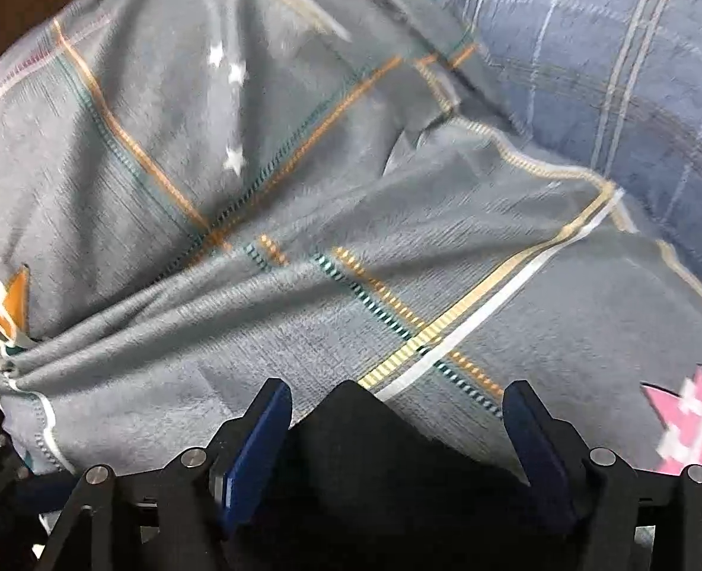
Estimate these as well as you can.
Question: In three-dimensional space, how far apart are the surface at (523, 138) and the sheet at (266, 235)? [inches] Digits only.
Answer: 9.6

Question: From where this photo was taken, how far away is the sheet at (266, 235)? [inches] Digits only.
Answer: 7.6

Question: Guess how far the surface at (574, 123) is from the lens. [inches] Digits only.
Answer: 9.6

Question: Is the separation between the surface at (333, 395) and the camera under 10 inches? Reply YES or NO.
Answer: YES.

